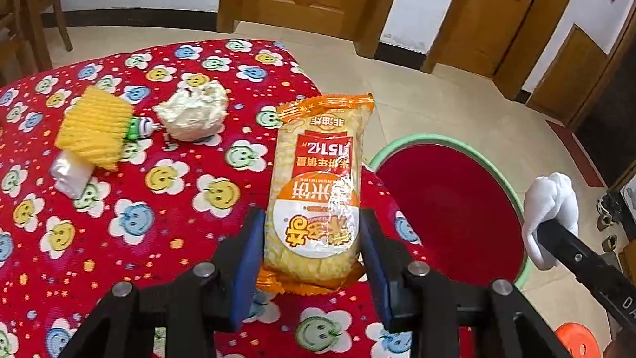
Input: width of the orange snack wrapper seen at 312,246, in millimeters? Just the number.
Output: 37
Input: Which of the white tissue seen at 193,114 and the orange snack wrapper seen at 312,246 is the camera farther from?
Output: white tissue
